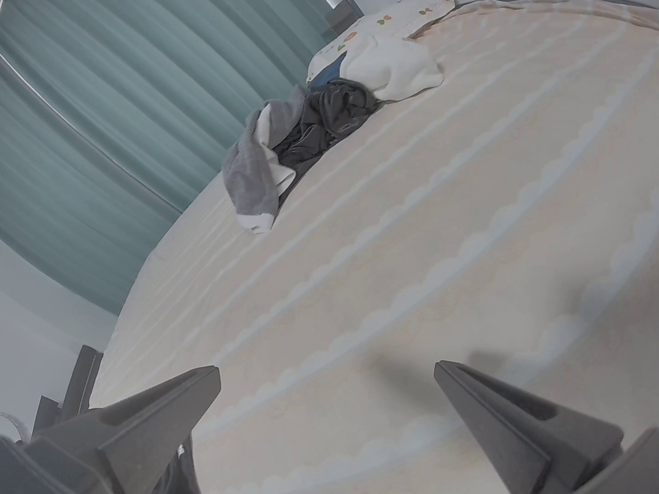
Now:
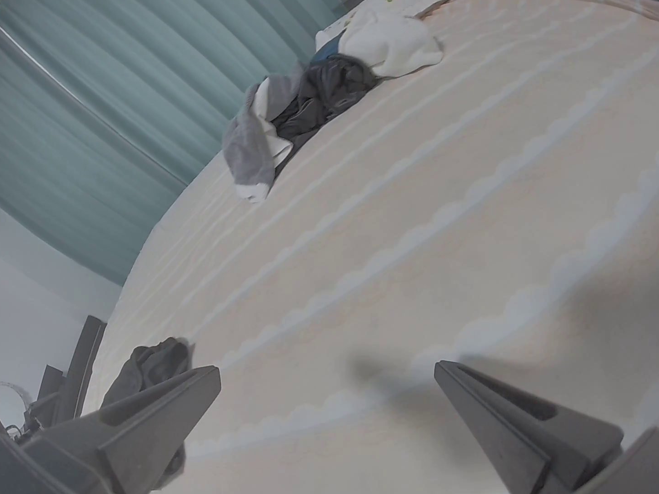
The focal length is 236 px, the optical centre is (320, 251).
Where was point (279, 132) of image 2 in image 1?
[281, 159]
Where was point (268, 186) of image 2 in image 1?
[273, 216]
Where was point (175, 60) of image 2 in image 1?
[169, 87]
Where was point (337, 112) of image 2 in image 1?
[339, 138]
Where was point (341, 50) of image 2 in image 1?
[342, 74]
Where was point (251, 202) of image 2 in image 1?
[255, 232]
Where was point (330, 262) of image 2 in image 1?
[353, 299]
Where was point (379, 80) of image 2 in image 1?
[380, 104]
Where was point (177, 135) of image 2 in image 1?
[171, 162]
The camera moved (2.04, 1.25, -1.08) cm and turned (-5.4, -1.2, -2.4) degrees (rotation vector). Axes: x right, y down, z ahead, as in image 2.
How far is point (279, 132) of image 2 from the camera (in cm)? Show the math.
Match in image 1: (281, 159)
Lens distortion: too large to triangulate
Estimated depth: about 37.7 cm
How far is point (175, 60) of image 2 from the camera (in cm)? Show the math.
Match in image 1: (169, 87)
Lens distortion: too large to triangulate
Estimated depth: about 103.3 cm
